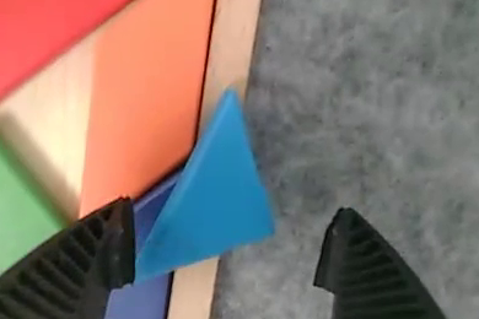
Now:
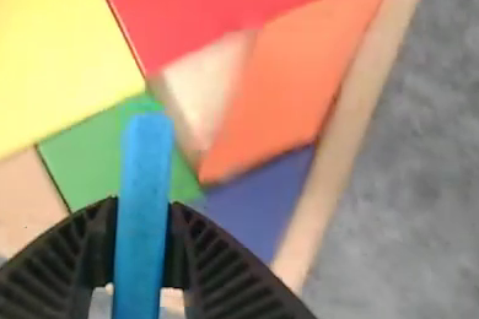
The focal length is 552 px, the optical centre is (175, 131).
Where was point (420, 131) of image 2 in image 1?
[298, 126]
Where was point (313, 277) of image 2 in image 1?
out of view
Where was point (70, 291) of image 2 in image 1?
on the gripper
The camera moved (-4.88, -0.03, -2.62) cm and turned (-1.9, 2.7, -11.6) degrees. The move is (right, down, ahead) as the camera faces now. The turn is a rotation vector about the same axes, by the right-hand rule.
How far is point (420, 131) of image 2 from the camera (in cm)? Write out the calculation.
In image 1: (298, 126)
Lens distortion: small
Without the rotation = (298, 126) rotated by (1.9, -2.7, 11.6) degrees = (271, 130)
Parallax in x = 271 − 420 = -149 px
Pixels from centre = 271 − 175 = 96 px
Depth = (focal length × move right − pixels from centre × move ahead) ÷ parallax = (552 × (-4.88) − 96 × (-2.62)) ÷ (-149) = (-2693.76 − (-251.52)) ÷ (-149) = -2442.24 ÷ (-149) = 16.4 cm
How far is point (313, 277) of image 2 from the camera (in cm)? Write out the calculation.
In image 1: out of view, so can't triangulate
Depth by eye ≈ 17.3 cm
